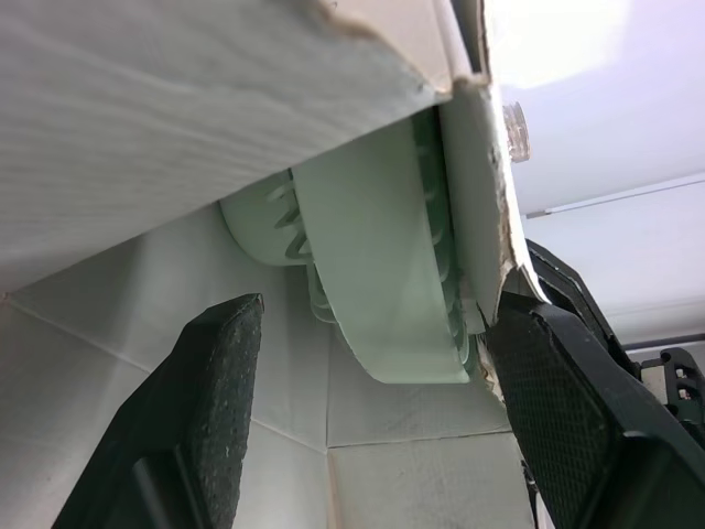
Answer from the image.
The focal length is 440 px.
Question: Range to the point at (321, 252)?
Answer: The point at (321, 252) has a depth from the camera of 8.9 cm.

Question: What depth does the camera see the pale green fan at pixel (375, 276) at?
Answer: Relative to the camera, the pale green fan at pixel (375, 276) sits at a depth of 8.9 cm.

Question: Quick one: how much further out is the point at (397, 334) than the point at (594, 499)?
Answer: Taking the point at (594, 499) as the reference, the point at (397, 334) is farther away by 3.8 cm.

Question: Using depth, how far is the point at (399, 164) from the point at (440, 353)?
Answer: Between the point at (399, 164) and the point at (440, 353), the distance is 4.8 cm.

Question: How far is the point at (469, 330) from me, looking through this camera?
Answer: The depth of the point at (469, 330) is 10.6 cm.

